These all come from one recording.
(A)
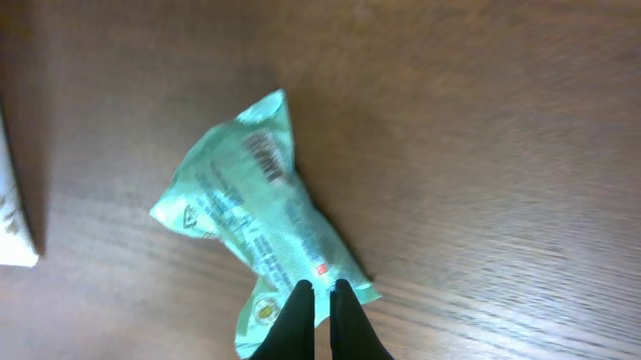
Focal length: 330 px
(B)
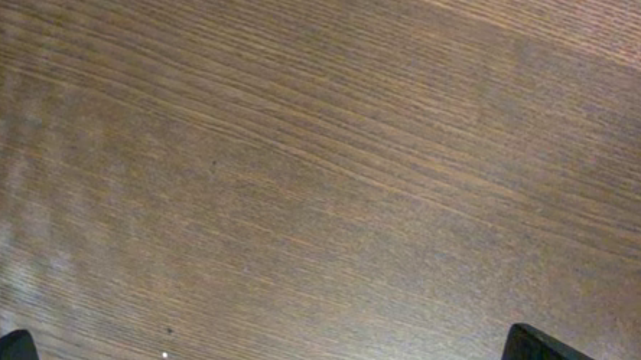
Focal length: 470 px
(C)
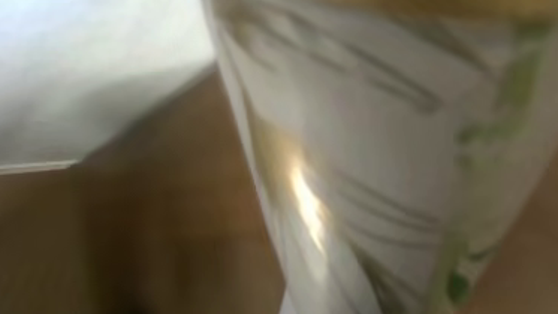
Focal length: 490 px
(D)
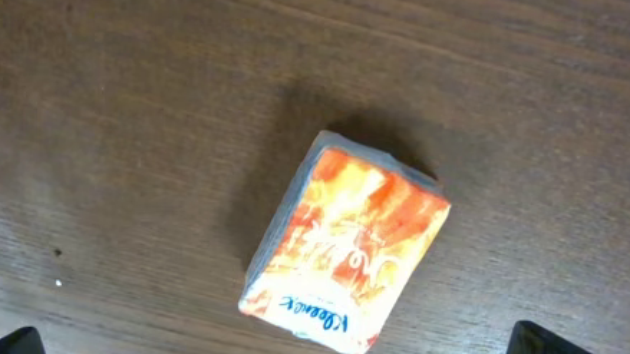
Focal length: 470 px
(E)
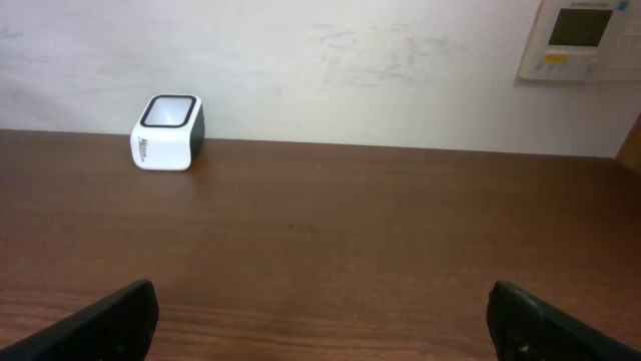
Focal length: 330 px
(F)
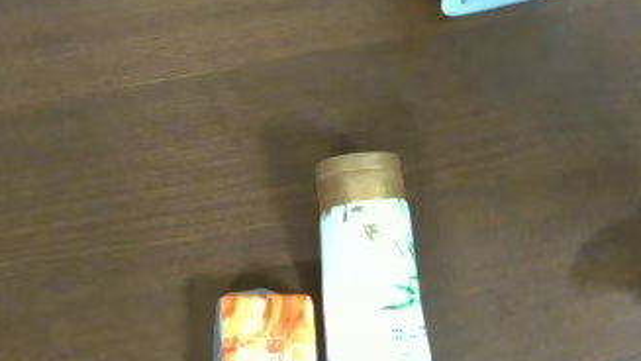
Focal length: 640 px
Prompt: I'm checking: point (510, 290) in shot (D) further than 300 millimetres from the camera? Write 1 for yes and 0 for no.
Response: 0

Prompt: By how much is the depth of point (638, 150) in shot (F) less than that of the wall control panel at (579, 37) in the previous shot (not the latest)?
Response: 99 millimetres

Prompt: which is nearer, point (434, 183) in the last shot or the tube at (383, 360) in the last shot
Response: The tube at (383, 360) in the last shot

